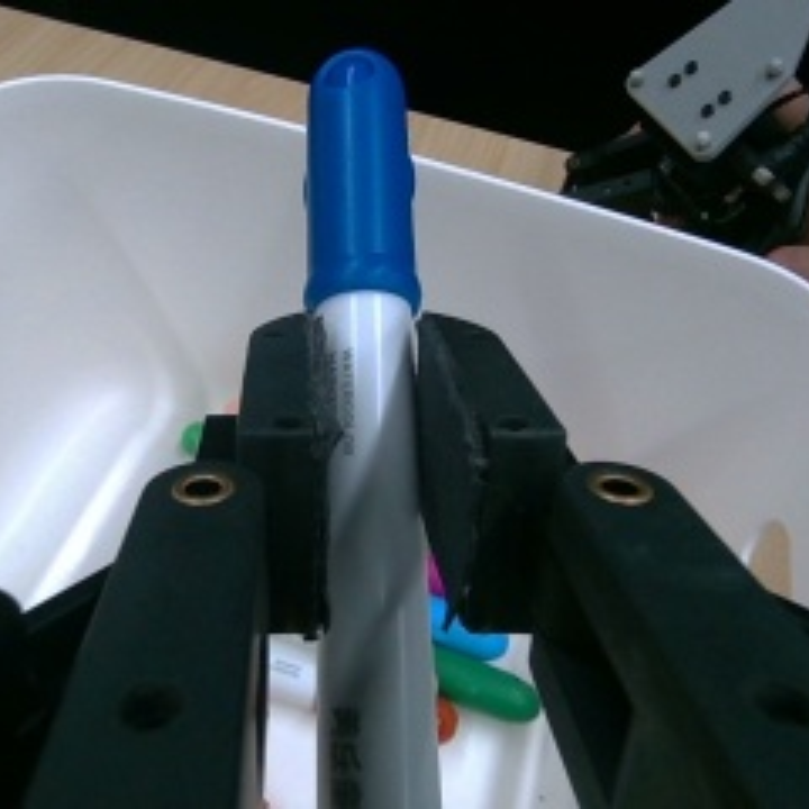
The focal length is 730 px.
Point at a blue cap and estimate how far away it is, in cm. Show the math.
Location: (362, 187)
Opposite edges: (307, 180), (411, 182)
Span in pixels = √((411 - 307)² + (182 - 180)²) = 104 px
Real span ≈ 1.6 cm
Distance = focal length × real span / span in pixels = 730 × 1.6 / 104 = 11.2 cm
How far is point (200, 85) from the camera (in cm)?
48.3
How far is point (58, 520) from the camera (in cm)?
28.2
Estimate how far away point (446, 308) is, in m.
0.237
